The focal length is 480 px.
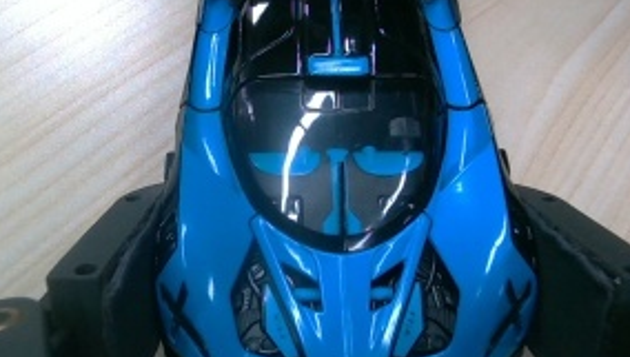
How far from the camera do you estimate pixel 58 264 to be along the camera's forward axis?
0.064 meters

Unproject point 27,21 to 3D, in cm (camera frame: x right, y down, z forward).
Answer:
(-8.8, -4.8, 14.1)

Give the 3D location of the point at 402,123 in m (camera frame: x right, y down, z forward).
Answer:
(0.015, -0.009, 0.083)

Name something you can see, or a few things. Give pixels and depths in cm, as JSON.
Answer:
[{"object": "car", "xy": [338, 176], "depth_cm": 7.9}]

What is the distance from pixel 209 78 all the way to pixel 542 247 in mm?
63

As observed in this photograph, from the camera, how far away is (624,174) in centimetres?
12.5

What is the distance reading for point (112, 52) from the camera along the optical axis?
137mm

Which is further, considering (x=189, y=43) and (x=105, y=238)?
(x=189, y=43)

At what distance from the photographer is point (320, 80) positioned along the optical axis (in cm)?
8.2

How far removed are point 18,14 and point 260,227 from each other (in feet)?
0.400

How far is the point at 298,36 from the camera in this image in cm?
8.5

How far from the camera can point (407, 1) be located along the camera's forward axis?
0.092 meters

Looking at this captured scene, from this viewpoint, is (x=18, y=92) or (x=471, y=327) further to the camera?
(x=18, y=92)

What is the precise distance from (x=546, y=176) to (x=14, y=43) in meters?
0.153

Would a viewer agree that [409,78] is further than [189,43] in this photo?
No

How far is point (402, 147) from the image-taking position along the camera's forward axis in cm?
8.2

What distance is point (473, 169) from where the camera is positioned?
83 mm

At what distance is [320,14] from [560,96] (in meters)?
0.084
